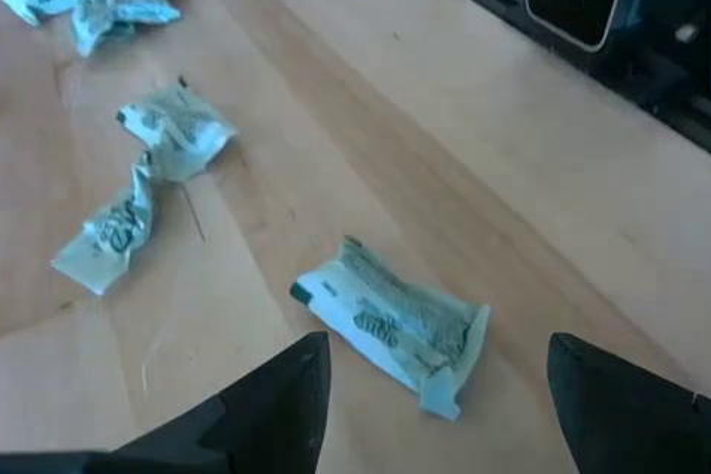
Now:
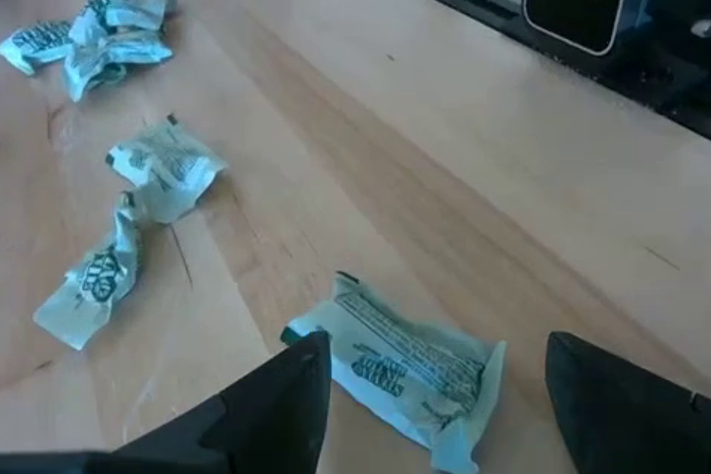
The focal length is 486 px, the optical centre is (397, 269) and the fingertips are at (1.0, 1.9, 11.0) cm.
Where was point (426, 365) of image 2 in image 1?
[419, 322]
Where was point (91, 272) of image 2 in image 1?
[109, 224]
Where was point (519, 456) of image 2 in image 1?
[495, 403]
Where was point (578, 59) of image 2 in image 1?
[572, 52]
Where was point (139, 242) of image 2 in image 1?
[154, 199]
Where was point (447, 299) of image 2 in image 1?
[441, 267]
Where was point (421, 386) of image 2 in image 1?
[414, 340]
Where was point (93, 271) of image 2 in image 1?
[111, 223]
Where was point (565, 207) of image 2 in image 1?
[552, 192]
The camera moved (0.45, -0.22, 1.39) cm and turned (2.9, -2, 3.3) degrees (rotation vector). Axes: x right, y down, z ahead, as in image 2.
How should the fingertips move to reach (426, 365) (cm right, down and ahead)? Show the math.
Match in image 1: (419, 322)
Lens distortion: small
With the camera's turn undone = (419, 322) rotated by (-2.9, 2, -3.3) degrees = (440, 345)
Parallax in y = 345 − 365 = -20 px
Pixels from centre = 345 − 269 = 76 px
Depth = (focal length × move down − pixels from centre × move ahead) / parallax = (486 × (-0.22) − 76 × 1.39) / (-20) = (-106.92 − 105.64) / (-20) = -212.56 / (-20) = 10.6 cm
Right of the camera = (x − centre x) × depth / focal length = (426 − 397) × 10.6 / 486 = 0.6 cm
Down from the camera = (y − centre y) × depth / focal length = (365 − 269) × 10.6 / 486 = 2.1 cm
Offset = (right, down, depth) − fingertips = (0.6, 2.1, 10.6) − (1.0, 1.9, 11.0) = (-0.4, 0.2, -0.4) cm
Would the fingertips close on that exact spot? yes
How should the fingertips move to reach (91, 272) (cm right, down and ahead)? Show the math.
Match in image 1: (109, 224)
Lens distortion: small
With the camera's turn undone = (109, 224) rotated by (-2.9, 2, -3.3) degrees = (131, 265)
Parallax in x = 131 − 91 = 40 px
Pixels from centre = 131 − 397 = -266 px
Depth = (focal length × move right − pixels from centre × move ahead) / parallax = (486 × 0.45 − (-266) × 1.39) / 40 = (218.7 − (-369.74)) / 40 = 588.44 / 40 = 14.7 cm
Right of the camera = (x − centre x) × depth / focal length = (91 − 397) × 14.7 / 486 = -9.3 cm
Down from the camera = (y − centre y) × depth / focal length = (272 − 269) × 14.7 / 486 = 0.1 cm
Offset = (right, down, depth) − fingertips = (-9.3, 0.1, 14.7) − (1.0, 1.9, 11.0) = (-10.3, -1.8, 3.7) cm
Would the fingertips close on that exact spot? no
